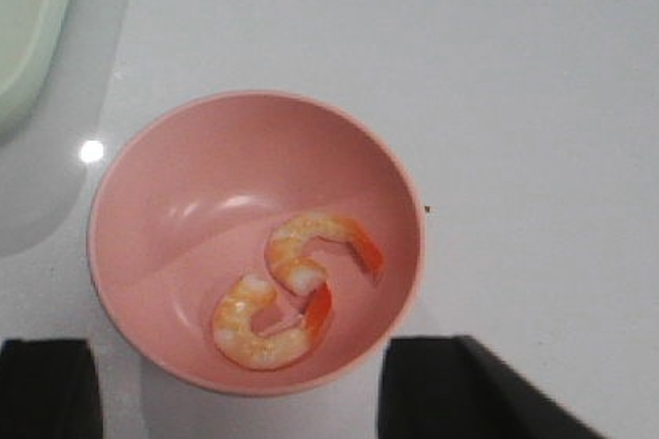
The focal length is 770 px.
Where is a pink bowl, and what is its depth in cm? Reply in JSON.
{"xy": [189, 202], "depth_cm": 35.4}
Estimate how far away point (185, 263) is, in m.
0.351
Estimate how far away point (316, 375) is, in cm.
28.6
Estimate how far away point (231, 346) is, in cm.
32.8
